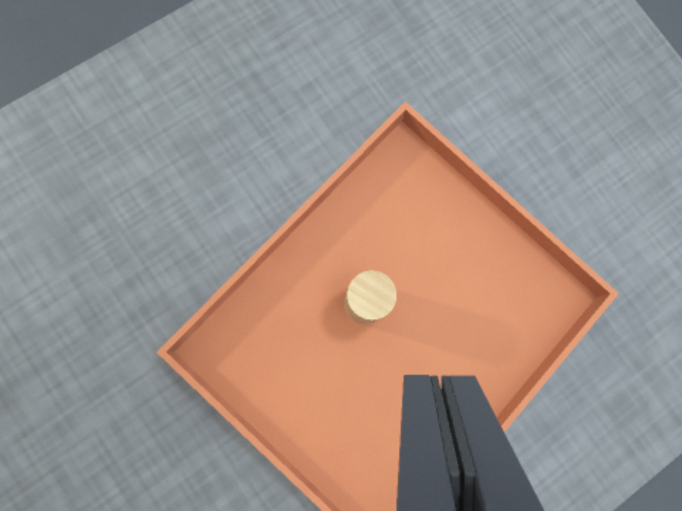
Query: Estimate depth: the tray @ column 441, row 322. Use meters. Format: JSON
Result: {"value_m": 0.380}
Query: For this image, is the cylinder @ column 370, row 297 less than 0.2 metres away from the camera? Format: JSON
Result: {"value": false}
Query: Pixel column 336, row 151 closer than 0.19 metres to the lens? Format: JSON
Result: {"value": false}
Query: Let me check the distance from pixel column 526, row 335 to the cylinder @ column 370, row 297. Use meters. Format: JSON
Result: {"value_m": 0.121}
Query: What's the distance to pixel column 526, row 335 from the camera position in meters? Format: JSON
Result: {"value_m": 0.380}
